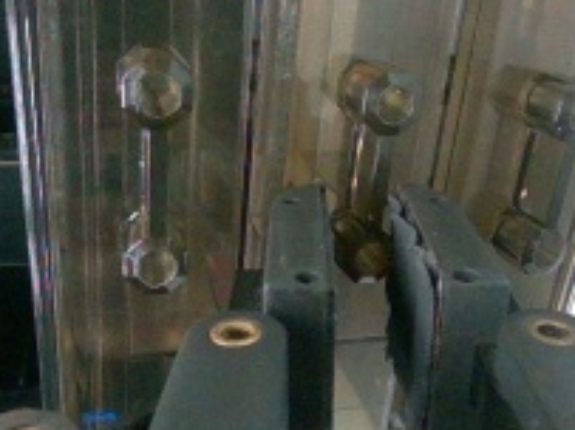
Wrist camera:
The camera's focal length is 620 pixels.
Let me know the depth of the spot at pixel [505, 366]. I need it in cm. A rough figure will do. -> Depth: 7 cm.
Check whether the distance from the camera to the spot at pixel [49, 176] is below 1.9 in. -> no
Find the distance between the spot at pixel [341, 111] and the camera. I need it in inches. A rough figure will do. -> 3 in from the camera.
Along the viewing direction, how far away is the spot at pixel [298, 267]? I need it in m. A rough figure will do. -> Around 0.08 m.
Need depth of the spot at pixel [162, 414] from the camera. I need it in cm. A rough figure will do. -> It's about 6 cm away.
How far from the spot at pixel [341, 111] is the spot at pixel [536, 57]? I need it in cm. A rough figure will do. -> Around 3 cm, point to point.
